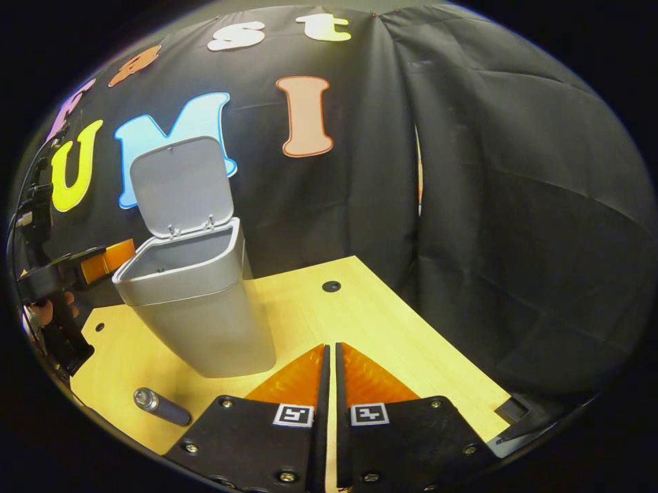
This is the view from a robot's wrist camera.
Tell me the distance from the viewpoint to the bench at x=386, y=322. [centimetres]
45.5 cm
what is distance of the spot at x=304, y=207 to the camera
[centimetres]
64.2 cm
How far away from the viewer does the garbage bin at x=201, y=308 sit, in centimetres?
24.4 cm
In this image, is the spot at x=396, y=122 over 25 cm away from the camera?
yes
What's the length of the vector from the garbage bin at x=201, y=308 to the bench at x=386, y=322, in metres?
0.380 m
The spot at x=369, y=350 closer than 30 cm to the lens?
no
